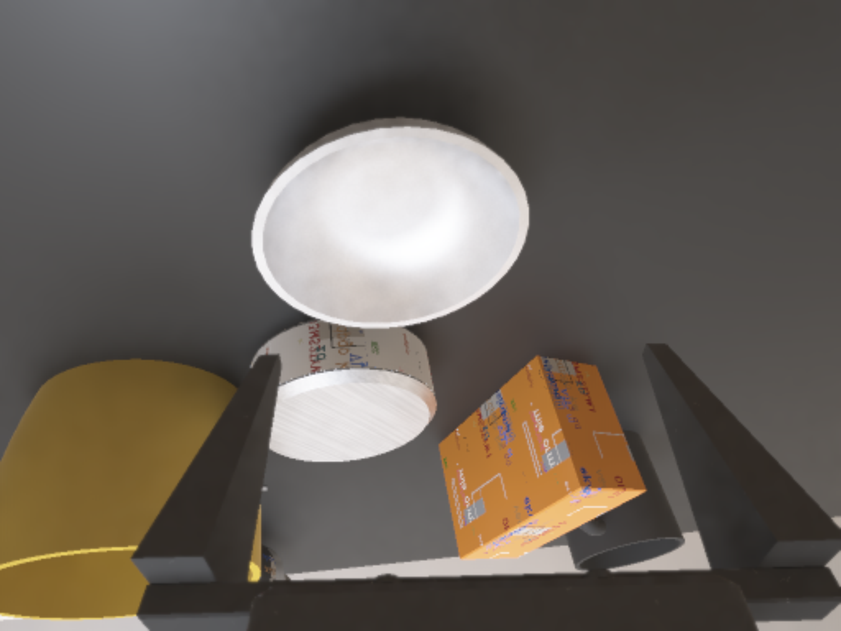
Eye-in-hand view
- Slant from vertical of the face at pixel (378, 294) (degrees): 32
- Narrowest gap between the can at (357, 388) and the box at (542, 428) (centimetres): 6
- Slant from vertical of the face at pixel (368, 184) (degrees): 90
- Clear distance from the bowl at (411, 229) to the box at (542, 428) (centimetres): 10
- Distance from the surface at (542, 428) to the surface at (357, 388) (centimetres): 11
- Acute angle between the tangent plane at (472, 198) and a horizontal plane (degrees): 40
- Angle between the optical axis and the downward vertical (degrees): 54
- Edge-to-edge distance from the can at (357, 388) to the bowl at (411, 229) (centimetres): 2
